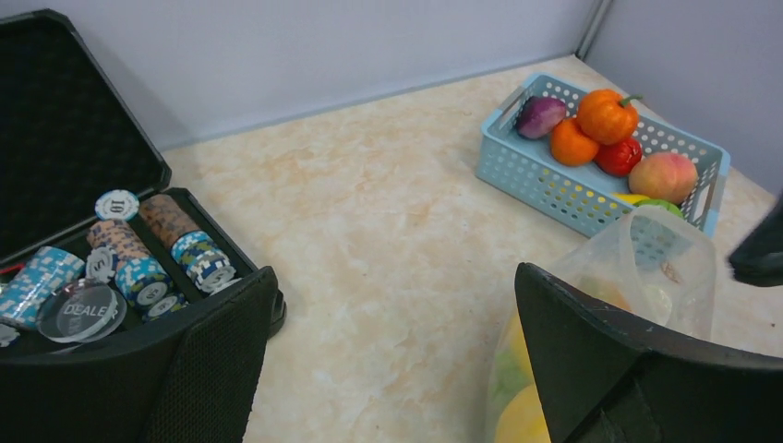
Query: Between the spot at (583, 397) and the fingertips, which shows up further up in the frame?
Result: In the frame, the fingertips appear further up.
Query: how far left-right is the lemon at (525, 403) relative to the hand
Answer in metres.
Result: It comes to 0.097 metres right.
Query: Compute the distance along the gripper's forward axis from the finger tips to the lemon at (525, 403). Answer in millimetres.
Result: About 7 millimetres.
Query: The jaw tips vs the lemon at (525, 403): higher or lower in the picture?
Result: The jaw tips are higher in the picture.
